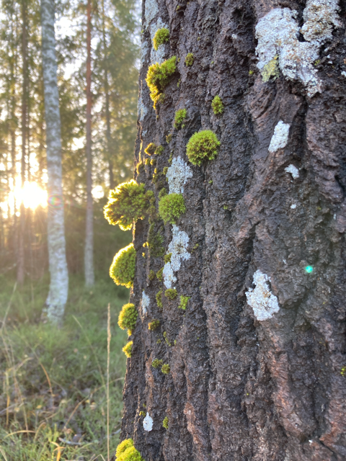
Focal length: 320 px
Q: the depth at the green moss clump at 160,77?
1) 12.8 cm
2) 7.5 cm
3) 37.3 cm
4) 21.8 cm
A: 3) 37.3 cm
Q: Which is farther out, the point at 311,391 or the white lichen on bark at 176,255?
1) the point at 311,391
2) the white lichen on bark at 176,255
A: 2) the white lichen on bark at 176,255
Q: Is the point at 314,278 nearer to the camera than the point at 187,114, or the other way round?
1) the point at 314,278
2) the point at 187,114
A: 1) the point at 314,278
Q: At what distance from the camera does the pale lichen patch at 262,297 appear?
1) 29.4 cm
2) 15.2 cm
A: 1) 29.4 cm
